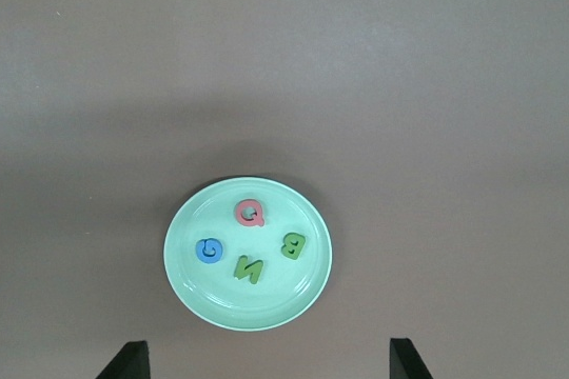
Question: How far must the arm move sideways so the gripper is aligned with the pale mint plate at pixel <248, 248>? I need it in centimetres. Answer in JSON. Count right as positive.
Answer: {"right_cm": -4.6}

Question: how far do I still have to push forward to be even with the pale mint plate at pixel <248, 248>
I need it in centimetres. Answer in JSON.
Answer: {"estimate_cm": 34.0}

